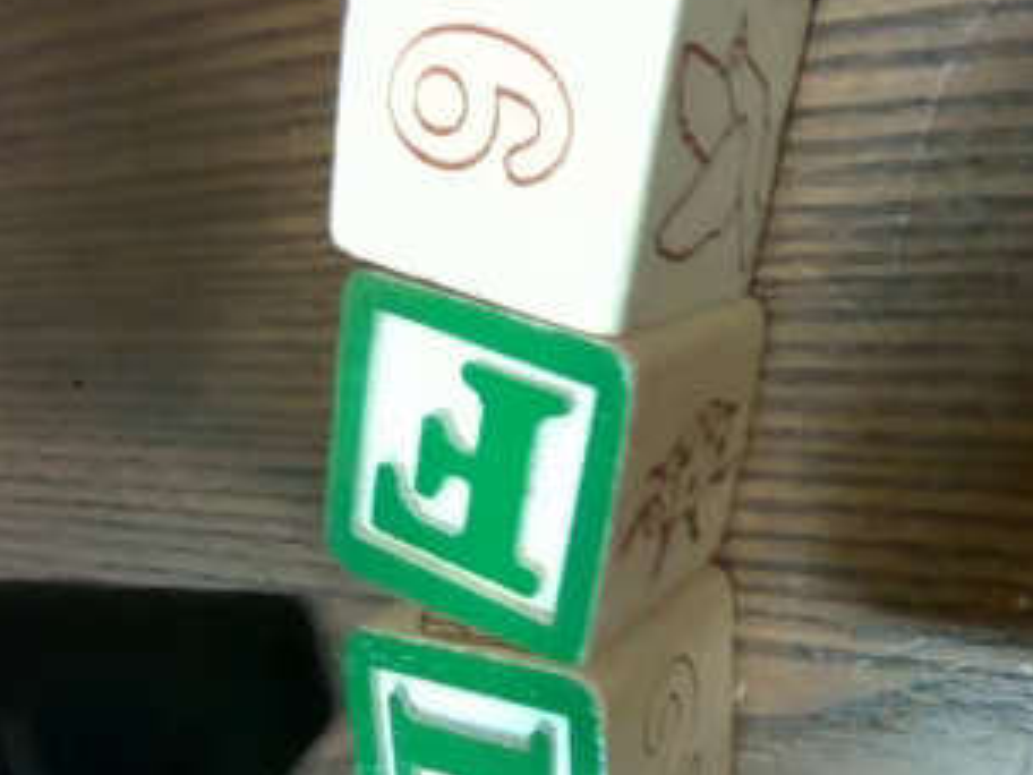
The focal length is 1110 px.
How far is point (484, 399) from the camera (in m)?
0.094
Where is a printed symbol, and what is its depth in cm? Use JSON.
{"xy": [470, 73], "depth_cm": 8.7}
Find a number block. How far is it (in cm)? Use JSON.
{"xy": [569, 69], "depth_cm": 8.3}
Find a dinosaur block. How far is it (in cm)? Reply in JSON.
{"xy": [538, 440], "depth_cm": 9.3}
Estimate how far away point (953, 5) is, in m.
0.098
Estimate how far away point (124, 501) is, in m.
0.165
